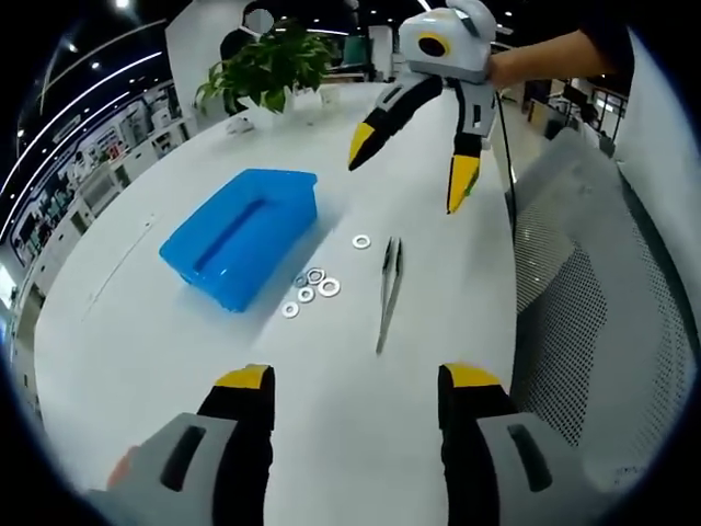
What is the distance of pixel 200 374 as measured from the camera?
0.154 metres

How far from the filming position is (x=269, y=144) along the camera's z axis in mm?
481

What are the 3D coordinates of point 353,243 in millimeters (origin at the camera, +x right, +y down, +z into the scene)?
(-2, -21, 243)

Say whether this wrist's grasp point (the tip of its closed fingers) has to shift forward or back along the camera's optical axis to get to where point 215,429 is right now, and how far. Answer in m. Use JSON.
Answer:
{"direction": "back", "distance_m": 0.065}

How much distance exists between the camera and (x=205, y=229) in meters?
0.238

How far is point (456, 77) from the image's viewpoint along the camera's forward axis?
0.138 metres

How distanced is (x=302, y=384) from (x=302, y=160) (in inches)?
14.75

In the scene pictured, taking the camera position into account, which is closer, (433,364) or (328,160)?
(433,364)

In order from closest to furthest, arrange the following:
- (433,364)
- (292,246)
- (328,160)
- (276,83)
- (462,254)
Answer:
(433,364), (462,254), (292,246), (328,160), (276,83)

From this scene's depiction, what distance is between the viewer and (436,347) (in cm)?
16.6

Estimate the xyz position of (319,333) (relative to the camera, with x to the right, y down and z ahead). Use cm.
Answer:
(-2.9, 5.7, 18.1)

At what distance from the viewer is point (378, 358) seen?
6.49 inches

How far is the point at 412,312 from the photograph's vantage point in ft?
0.618

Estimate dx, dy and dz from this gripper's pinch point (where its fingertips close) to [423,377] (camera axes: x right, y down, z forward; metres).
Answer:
(0.047, 0.026, 0.037)

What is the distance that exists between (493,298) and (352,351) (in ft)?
0.456

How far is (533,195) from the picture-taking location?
255 millimetres

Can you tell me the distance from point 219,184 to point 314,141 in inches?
8.85

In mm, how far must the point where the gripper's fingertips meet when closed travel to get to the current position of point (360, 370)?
49

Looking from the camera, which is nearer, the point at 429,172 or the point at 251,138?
the point at 429,172

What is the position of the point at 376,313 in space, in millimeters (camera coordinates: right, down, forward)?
(18, 42, 190)

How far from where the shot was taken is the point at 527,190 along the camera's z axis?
26.7 centimetres

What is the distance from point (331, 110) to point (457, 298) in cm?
73.0

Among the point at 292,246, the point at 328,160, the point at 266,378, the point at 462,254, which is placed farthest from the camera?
the point at 328,160

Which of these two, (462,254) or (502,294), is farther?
(462,254)

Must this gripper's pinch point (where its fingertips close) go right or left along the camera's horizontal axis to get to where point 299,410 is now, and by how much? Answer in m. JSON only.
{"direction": "left", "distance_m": 0.044}

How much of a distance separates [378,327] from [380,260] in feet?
0.234

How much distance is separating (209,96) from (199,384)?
0.635 meters
